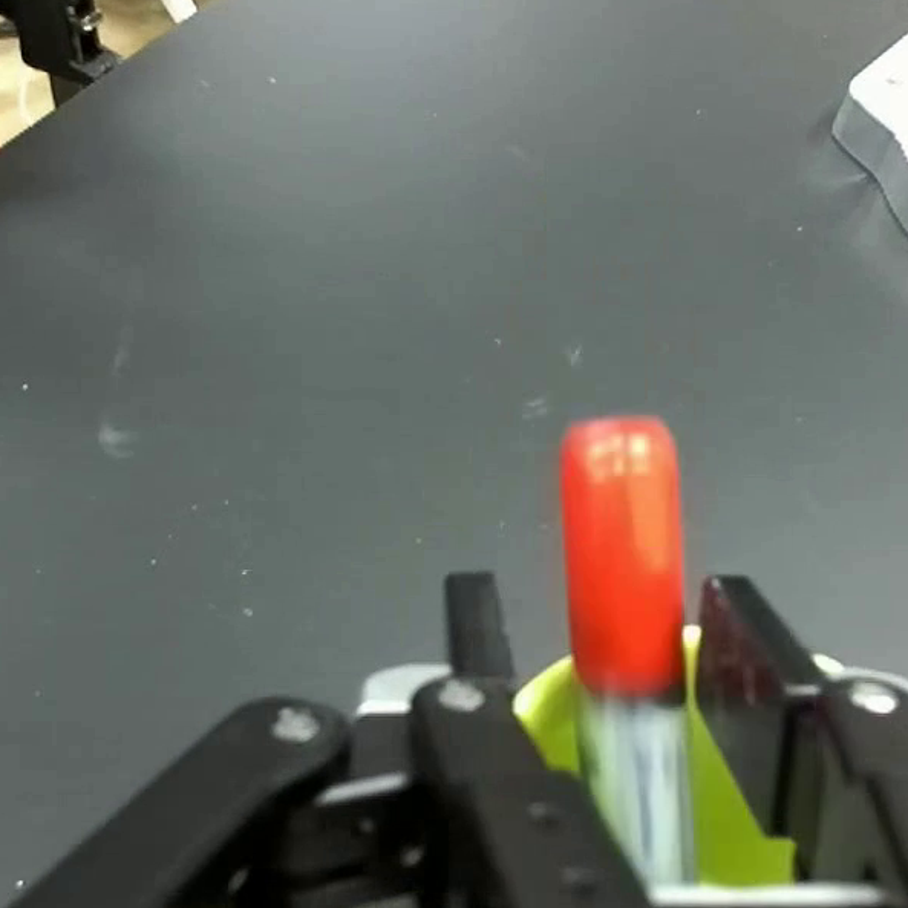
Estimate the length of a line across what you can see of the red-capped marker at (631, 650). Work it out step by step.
True size ≈ 1.6 cm
Opposite edges: (573, 653), (681, 649)
Apparent size = √((681 − 573)² + (653 − 649)²) = 108 px
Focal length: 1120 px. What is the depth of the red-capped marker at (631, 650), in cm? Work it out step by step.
Depth = focal length × true size ÷ apparent size = 1120 × 1.6 ÷ 108 = 16.6 cm
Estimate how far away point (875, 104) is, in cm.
43.5
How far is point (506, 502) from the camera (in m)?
0.328
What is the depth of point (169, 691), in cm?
28.2
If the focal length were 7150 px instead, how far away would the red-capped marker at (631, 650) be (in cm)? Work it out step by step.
Depth = focal length × true size ÷ apparent size = 7150 × 1.6 ÷ 108 = 105.9 cm
